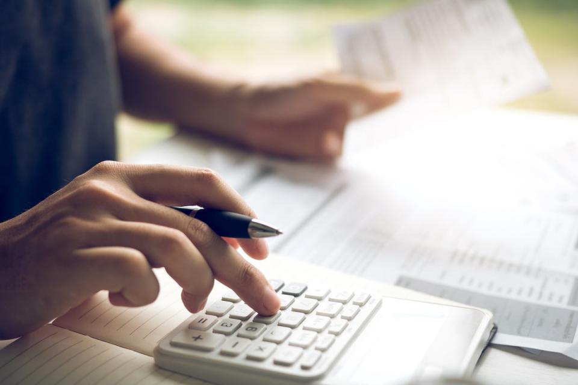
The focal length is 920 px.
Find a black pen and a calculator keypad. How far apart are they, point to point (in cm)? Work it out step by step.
Black pen: at (230, 222), depth ≈ 42.6 cm
Calculator keypad: at (276, 333), depth ≈ 40.1 cm
Gap in the image plane ≈ 5.2 cm
Depth gap = 42.6 - 40.1 = 2.5 cm
Straight-line distance = sqrt(gap in the image plane^2 + depth gap^2) = sqrt(5.2^2 + 2.5^2) = 5.8 cm
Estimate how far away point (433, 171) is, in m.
0.64
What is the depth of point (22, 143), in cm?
60.7
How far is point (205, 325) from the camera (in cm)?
41.2
